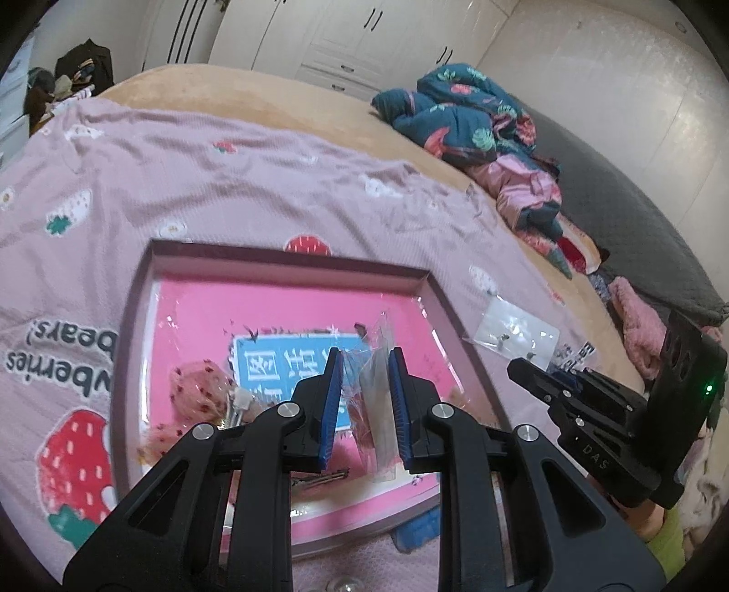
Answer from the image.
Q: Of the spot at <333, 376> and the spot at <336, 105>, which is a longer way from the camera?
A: The spot at <336, 105>
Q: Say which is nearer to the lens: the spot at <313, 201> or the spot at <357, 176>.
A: The spot at <313, 201>
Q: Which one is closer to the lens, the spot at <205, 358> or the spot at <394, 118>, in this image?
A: The spot at <205, 358>
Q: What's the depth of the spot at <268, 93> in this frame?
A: Around 0.772 meters
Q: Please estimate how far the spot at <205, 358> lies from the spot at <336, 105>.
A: Around 1.164 meters
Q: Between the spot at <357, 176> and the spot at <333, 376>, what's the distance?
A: Around 0.444 meters
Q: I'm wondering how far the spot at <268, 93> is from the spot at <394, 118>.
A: Around 0.606 meters
